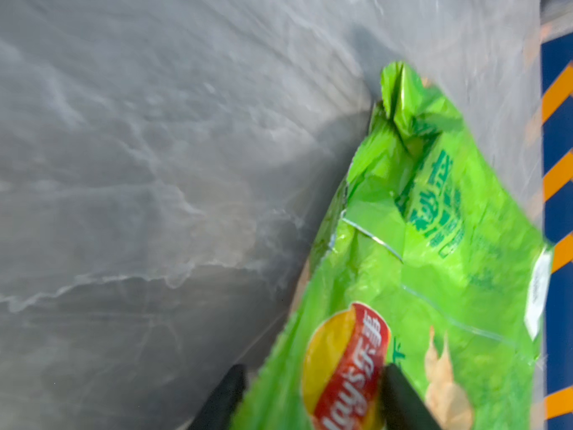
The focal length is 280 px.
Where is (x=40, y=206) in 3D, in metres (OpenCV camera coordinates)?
(-0.061, -0.002, 0.078)

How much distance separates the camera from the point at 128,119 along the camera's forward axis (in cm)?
8.6

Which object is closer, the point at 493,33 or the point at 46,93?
the point at 46,93

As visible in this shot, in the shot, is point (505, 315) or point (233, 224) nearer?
point (233, 224)

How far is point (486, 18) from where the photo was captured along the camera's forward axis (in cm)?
17.8

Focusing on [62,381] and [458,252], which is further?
[458,252]

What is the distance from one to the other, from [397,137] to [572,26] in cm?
32.2

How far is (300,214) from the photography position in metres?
0.114

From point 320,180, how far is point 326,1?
70 millimetres

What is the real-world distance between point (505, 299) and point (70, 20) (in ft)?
0.681

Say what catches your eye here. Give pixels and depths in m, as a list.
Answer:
- green packet [443, 256]: 0.116 m

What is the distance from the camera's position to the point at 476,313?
135 millimetres

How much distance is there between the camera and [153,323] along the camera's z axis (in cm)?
9.0

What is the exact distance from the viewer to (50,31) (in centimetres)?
7.8

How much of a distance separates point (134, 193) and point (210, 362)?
0.186ft

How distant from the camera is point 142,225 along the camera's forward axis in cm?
8.8

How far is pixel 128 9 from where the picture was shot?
85 mm

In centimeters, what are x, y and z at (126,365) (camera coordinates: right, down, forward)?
(-4.6, 4.1, 8.7)
